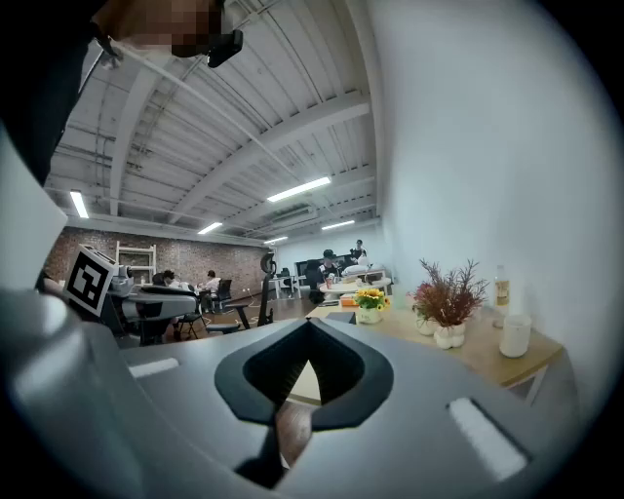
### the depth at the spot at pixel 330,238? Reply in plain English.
The range from the camera to the spot at pixel 330,238 is 17.2 ft.

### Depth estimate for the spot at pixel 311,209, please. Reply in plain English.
From the viewpoint of this photo, the spot at pixel 311,209 is 14.9 ft away.

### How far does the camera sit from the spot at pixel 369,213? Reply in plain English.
The camera sees the spot at pixel 369,213 at a depth of 16.5 ft.

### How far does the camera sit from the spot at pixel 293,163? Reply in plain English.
In camera coordinates, the spot at pixel 293,163 has a depth of 8.5 ft.

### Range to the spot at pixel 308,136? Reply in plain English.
Relative to the camera, the spot at pixel 308,136 sits at a depth of 6.6 ft.

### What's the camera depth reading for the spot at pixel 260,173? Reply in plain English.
Seen from the camera, the spot at pixel 260,173 lies at a depth of 9.0 ft.

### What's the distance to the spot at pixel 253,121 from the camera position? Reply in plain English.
The spot at pixel 253,121 has a depth from the camera of 5.2 ft.

